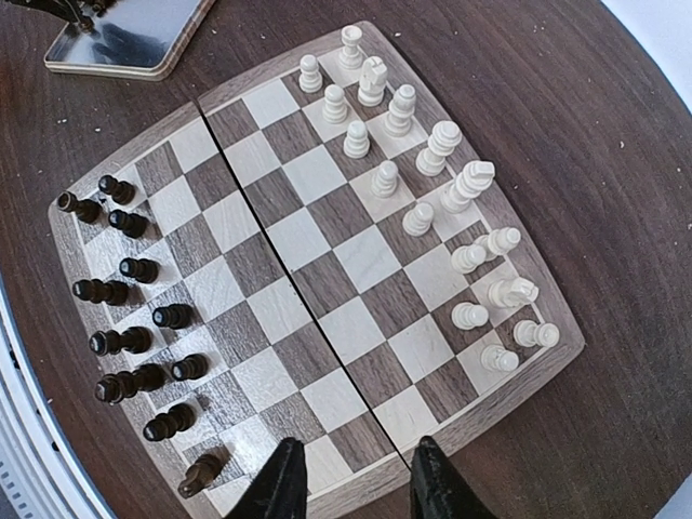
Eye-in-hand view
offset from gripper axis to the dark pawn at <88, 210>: Left: 18 centimetres, up: 3 centimetres
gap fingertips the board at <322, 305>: 12 centimetres
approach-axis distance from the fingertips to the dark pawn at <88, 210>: 13 centimetres
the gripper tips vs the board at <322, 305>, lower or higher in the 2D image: Lower
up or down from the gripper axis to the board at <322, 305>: Down
